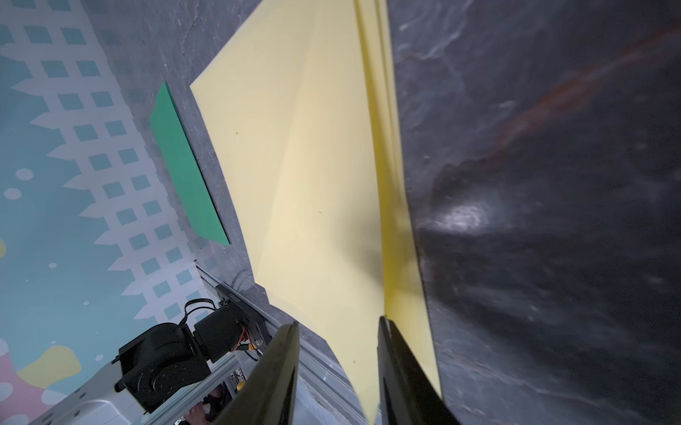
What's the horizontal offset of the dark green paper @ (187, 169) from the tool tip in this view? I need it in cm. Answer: Left 20.3 centimetres.
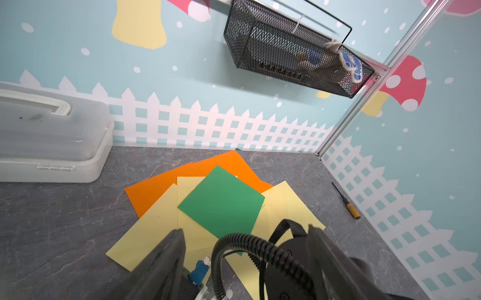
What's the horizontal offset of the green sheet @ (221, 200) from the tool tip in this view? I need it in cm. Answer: Left 6.2 centimetres.
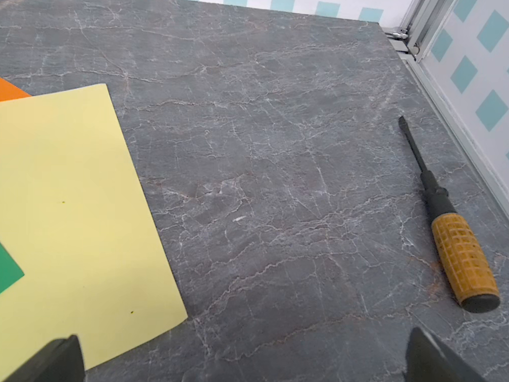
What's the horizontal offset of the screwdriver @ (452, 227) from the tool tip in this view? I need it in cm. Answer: Right 13.9 centimetres.
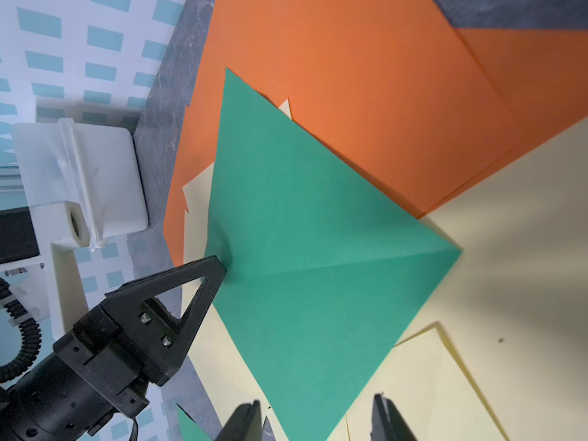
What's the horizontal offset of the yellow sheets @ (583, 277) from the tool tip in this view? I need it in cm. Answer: Right 7.5 centimetres.
